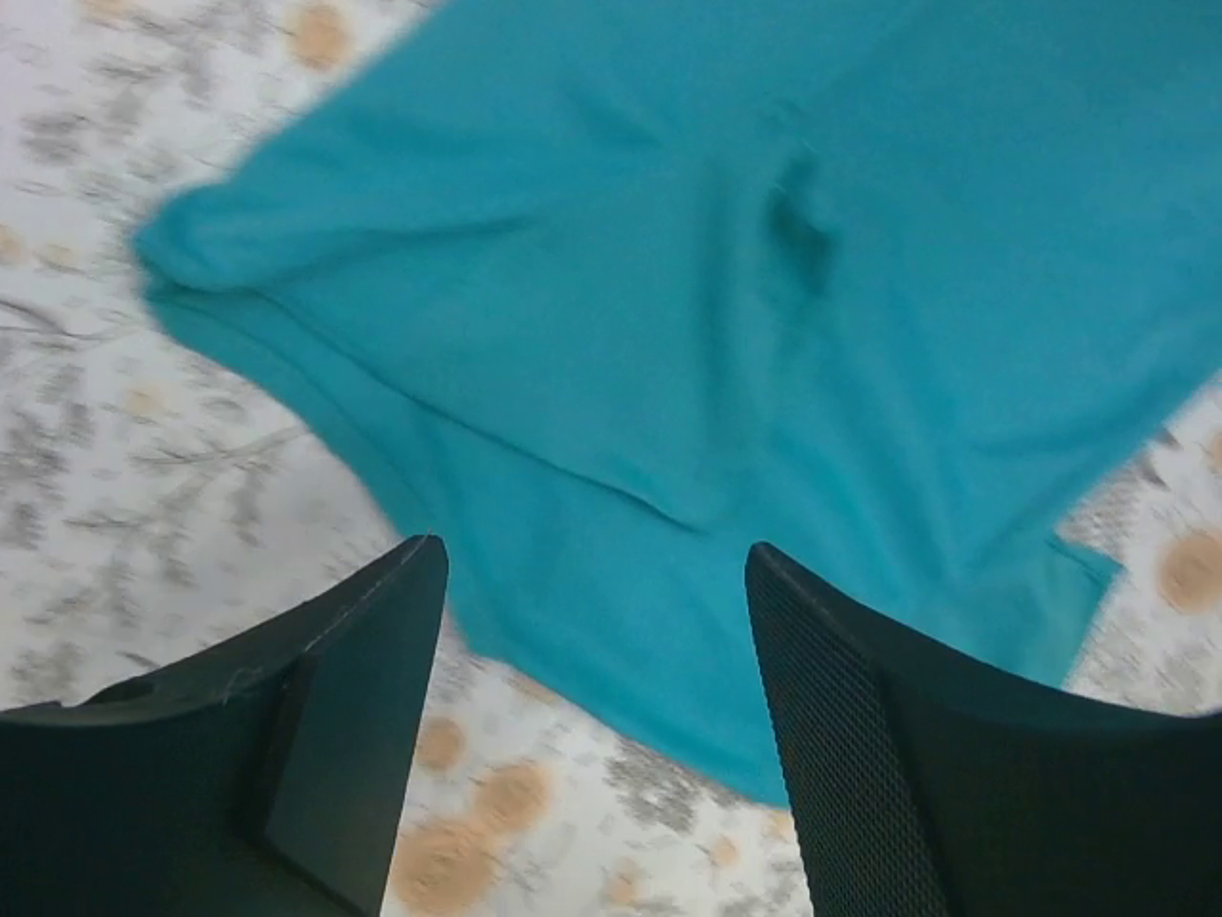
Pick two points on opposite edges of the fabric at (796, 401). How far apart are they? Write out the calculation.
True span ~ 37.6 cm
Edges: (285, 401), (1180, 401)
Span in pixels = 1180 - 285 = 895 px
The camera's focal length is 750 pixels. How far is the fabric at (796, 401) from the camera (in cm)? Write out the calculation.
Depth = focal length * true span / span in pixels = 750 * 37.6 / 895 = 31.5 cm
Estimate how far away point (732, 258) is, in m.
0.280
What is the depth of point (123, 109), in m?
0.249
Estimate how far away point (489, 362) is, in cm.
27.3
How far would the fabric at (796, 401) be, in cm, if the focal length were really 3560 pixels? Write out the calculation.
Depth = focal length * true span / span in pixels = 3560 * 37.6 / 895 = 149.6 cm
